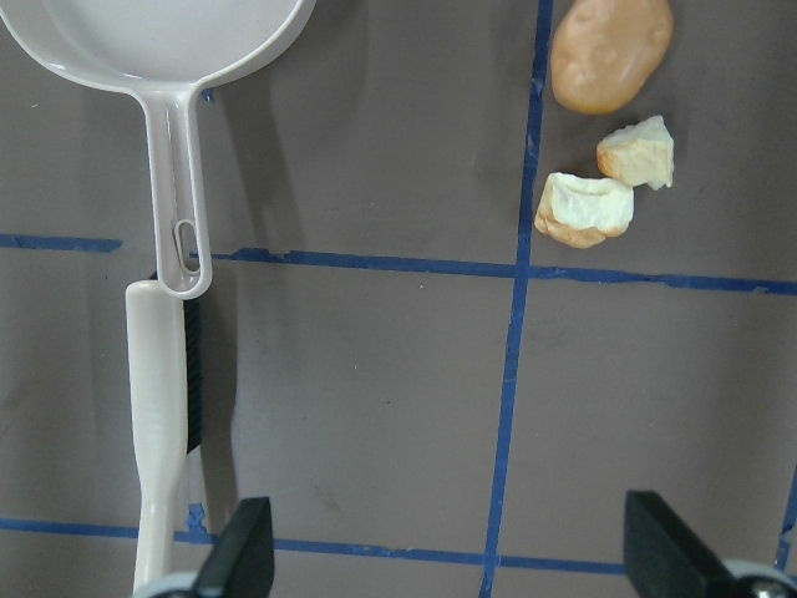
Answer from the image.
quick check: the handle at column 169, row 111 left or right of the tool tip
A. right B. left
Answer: B
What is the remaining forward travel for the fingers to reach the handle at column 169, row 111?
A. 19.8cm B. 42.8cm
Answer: A
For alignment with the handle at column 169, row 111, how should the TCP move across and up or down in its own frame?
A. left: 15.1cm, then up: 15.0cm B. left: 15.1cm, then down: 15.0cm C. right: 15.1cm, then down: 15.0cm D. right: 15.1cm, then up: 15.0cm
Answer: A
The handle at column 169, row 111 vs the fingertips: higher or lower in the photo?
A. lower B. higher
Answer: B
